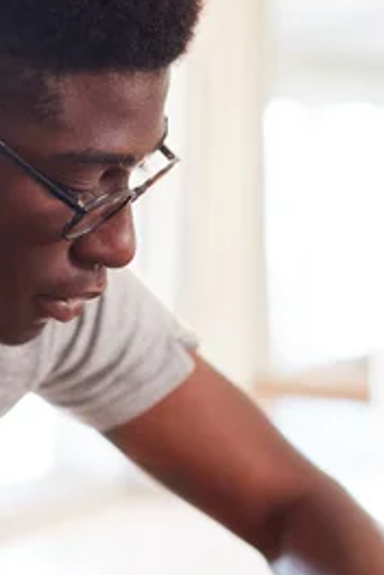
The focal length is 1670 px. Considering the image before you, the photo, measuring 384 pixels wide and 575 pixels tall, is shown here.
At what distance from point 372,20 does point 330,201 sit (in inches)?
54.0

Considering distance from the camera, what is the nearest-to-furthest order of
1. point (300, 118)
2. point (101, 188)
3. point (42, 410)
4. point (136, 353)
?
point (101, 188)
point (136, 353)
point (42, 410)
point (300, 118)

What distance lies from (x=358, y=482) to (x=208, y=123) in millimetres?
1988

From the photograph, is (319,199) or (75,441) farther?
(319,199)

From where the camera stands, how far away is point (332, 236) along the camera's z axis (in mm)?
9729

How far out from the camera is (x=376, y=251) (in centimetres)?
1026

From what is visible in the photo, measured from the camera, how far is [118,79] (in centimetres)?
106

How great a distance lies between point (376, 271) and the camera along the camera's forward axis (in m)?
10.3

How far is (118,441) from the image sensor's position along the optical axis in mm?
1480

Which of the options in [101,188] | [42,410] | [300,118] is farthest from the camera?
[300,118]

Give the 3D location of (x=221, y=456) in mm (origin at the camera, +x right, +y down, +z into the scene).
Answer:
(25, 146, 1438)

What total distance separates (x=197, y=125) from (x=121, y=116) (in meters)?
5.04

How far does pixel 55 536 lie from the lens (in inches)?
226

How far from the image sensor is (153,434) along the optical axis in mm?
1443

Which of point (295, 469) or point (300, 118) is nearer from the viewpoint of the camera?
point (295, 469)

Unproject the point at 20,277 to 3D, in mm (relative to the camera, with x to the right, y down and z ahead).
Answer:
(-111, -6, 1084)

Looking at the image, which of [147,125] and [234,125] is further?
[234,125]

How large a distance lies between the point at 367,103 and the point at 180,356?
354 inches

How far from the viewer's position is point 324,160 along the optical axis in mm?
9614

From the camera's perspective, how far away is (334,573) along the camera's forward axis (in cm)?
135

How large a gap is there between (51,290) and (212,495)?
0.42m

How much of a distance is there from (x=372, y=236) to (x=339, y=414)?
1591 mm

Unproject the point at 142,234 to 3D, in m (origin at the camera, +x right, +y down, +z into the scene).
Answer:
(-0.18, -0.19, 6.02)
